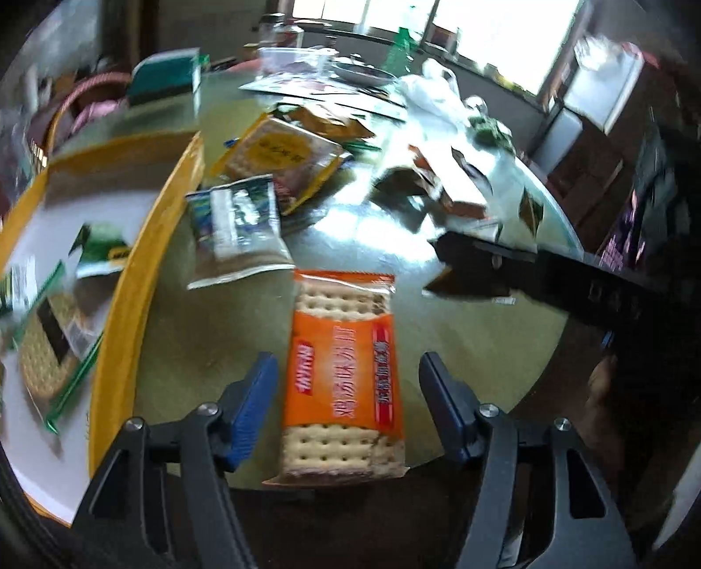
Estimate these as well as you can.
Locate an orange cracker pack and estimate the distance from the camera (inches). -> <346, 316>, 5 inches
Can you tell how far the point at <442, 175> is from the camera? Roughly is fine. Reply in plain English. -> It's 10 inches away.
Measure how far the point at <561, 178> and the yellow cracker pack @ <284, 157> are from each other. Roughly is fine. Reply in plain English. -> Looks like 46 inches.
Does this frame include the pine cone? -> no
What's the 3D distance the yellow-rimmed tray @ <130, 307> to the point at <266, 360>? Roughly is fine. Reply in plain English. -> ~3 inches
